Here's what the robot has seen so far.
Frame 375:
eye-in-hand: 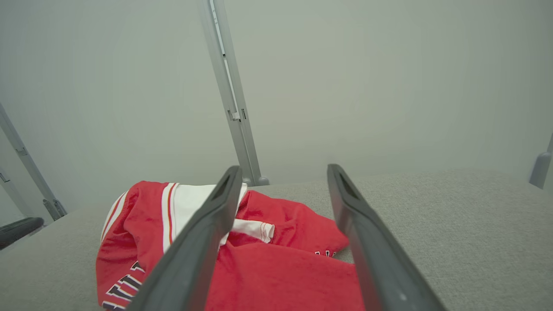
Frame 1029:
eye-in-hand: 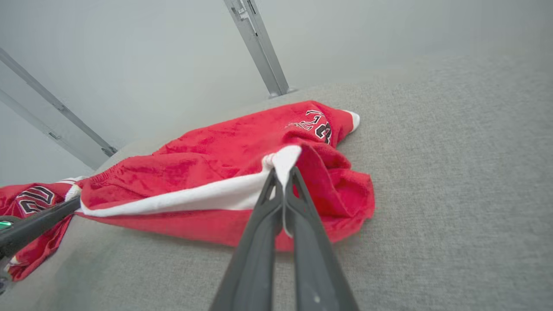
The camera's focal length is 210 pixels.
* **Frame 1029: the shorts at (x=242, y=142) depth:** 248mm
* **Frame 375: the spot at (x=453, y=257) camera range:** 240mm
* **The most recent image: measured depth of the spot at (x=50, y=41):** 752mm
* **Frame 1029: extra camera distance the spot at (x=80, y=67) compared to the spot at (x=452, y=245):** 682mm
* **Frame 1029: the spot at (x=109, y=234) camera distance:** 290mm
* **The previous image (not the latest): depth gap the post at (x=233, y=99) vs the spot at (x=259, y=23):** 97mm
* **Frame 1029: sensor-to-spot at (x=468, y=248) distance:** 126mm
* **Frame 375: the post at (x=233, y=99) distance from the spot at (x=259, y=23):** 239mm
